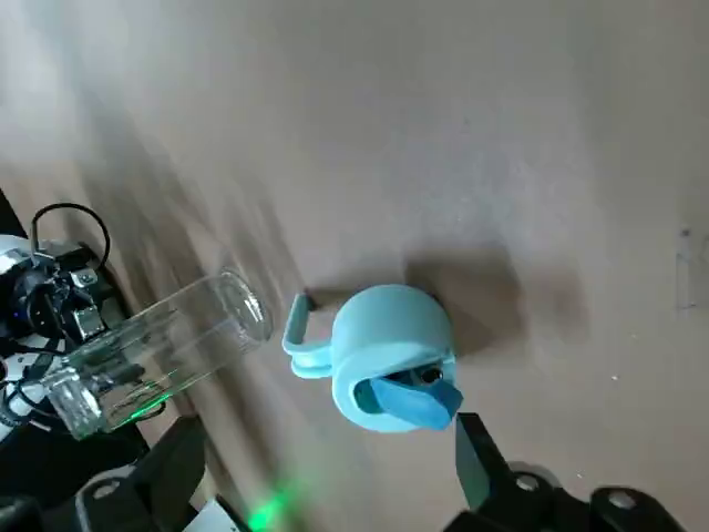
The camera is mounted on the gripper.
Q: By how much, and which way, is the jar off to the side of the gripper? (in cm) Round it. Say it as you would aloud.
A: Fourteen centimetres left
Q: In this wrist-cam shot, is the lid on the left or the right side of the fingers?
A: Right
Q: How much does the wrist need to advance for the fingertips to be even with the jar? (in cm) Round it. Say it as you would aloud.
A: Seventeen centimetres
